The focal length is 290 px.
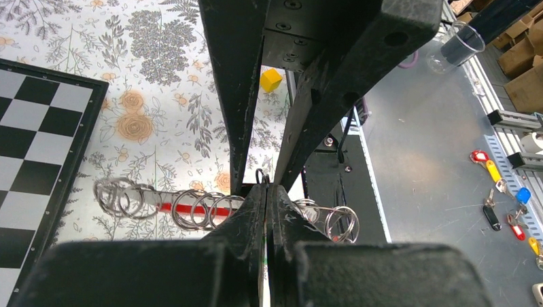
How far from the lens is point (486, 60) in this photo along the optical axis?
260.0cm

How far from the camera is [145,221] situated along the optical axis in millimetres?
342

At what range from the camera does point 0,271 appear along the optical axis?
10.47 inches

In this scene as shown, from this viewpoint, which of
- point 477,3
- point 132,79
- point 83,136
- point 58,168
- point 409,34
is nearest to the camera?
point 409,34

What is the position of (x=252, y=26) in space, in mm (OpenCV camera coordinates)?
(-6, -39, 90)

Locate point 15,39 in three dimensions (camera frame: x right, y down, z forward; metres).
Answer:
(-0.339, -0.151, 0.388)

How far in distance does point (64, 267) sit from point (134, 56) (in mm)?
472

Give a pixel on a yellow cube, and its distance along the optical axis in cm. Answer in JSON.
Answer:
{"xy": [270, 79], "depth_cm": 47.6}

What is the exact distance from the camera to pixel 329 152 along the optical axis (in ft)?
1.551

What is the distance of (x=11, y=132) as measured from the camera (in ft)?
1.045

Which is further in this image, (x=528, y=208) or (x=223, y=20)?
(x=528, y=208)

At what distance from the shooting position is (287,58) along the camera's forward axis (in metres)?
0.152

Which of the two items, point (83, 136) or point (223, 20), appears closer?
point (223, 20)

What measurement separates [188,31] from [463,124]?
599 mm

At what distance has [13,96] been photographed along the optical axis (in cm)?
33.6

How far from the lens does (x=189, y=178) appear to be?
38.2 centimetres

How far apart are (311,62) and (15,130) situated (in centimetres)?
34.9

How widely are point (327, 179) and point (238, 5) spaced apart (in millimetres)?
388
